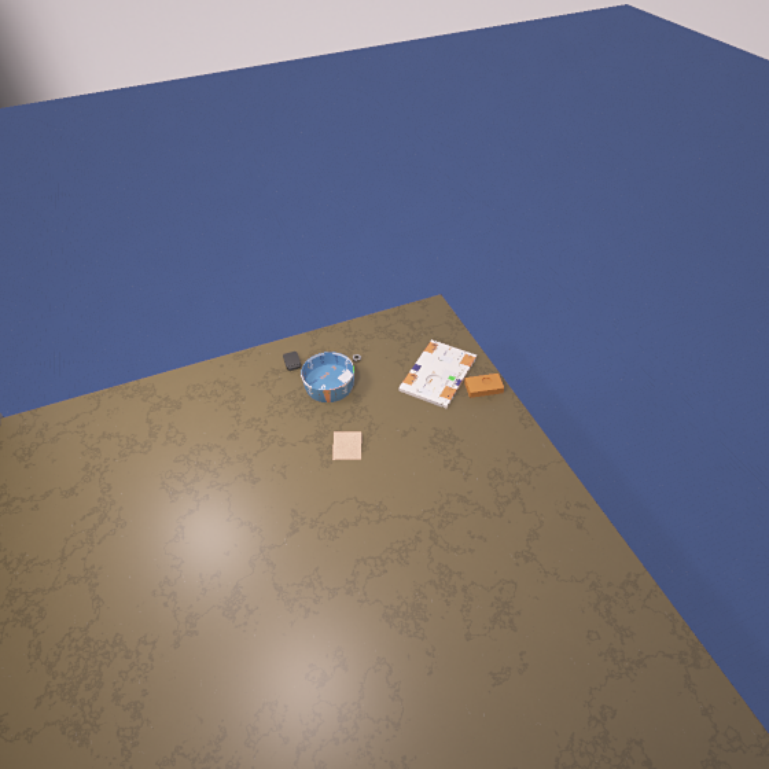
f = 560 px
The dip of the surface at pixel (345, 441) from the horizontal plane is 14°.
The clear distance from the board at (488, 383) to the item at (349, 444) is 22.5 cm.
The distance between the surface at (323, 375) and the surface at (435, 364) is 22.8 cm.
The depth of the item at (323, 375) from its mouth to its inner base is 3.2 cm.
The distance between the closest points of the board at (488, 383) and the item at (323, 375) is 21.8 cm.
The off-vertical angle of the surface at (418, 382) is 89°.
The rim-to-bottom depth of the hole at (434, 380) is 0.7 cm.
